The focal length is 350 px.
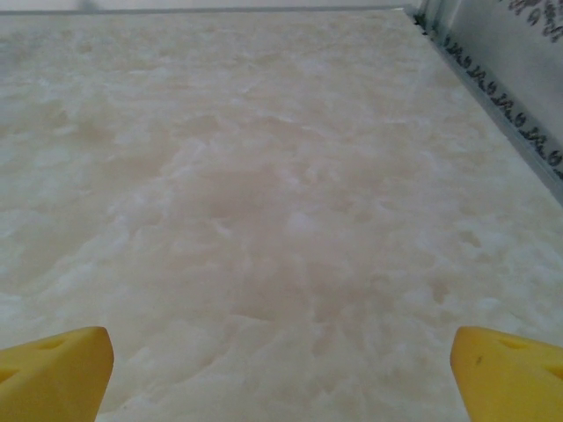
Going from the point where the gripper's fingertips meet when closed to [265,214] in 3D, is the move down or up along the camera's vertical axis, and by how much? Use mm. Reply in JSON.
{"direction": "up", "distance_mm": 35}

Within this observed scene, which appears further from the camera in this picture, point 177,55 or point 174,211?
point 177,55

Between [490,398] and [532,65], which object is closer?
[490,398]

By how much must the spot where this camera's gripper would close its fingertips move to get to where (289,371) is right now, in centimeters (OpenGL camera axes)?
(0.3, -4.1, -7.4)

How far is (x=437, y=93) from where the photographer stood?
325 mm

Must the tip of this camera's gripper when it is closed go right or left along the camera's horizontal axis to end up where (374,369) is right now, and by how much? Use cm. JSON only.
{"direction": "right", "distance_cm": 4.5}

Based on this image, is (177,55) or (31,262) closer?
(31,262)

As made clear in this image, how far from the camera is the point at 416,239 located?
21.9 cm

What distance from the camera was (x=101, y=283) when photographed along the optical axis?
19.1cm

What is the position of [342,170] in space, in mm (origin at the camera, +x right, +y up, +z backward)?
(45, 33, -255)

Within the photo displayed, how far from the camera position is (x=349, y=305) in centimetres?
18.9

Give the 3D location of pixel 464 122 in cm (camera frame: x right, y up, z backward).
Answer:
(15.8, 8.0, -29.8)

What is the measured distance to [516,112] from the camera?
0.365 metres

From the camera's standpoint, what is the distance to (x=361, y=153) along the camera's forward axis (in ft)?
0.877

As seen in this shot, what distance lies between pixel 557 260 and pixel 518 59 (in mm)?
252

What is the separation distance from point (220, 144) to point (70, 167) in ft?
0.353

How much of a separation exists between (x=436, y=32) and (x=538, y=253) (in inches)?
14.31

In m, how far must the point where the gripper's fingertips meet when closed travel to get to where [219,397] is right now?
0.087

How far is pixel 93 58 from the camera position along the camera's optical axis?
0.338m

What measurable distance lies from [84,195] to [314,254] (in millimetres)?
158

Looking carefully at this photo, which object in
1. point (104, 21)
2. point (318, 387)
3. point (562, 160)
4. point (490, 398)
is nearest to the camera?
point (490, 398)

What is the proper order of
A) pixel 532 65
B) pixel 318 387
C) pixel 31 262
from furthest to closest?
1. pixel 532 65
2. pixel 31 262
3. pixel 318 387

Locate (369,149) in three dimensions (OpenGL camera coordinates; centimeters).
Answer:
(6.8, 5.1, -27.1)

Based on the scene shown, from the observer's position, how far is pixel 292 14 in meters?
0.421

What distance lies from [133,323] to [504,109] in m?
0.422

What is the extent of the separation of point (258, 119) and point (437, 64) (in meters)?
0.211

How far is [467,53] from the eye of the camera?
0.432 meters
